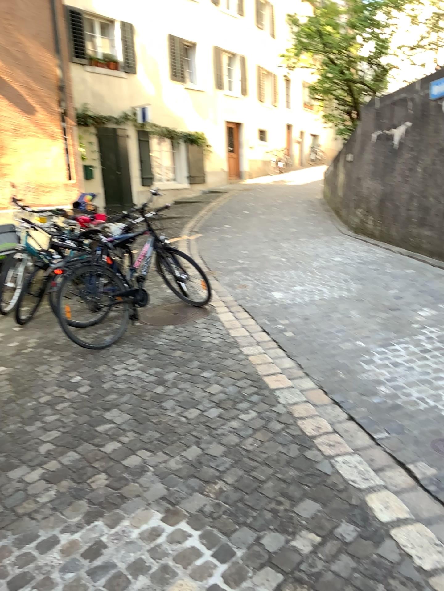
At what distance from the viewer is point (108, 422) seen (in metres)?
2.85

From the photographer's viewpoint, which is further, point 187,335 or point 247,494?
point 187,335

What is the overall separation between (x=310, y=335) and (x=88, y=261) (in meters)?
1.95

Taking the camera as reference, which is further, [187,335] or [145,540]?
[187,335]

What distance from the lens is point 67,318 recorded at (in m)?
3.94

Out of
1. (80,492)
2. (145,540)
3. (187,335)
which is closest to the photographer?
(145,540)

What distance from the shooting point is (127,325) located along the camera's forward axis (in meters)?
4.48

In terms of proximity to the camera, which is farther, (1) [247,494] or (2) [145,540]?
(1) [247,494]

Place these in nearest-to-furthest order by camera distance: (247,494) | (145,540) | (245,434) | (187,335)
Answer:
(145,540) < (247,494) < (245,434) < (187,335)

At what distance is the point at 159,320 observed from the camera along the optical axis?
461 centimetres

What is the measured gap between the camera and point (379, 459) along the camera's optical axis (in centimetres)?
229

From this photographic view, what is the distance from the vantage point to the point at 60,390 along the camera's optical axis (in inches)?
133

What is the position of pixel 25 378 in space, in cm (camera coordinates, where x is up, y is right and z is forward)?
(-63, -146, 365)

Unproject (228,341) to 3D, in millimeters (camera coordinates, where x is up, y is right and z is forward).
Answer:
(-384, 48, 3939)

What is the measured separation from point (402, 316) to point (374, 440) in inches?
83.1

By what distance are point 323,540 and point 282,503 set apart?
25 centimetres

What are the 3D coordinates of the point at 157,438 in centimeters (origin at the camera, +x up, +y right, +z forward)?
(-77, -35, 262)

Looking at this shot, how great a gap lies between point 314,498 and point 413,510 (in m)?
0.39

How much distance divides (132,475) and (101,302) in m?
2.06

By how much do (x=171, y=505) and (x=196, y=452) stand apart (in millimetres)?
383

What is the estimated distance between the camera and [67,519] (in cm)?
209

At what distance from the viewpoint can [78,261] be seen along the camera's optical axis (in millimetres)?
4141

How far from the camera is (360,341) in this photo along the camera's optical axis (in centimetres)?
378
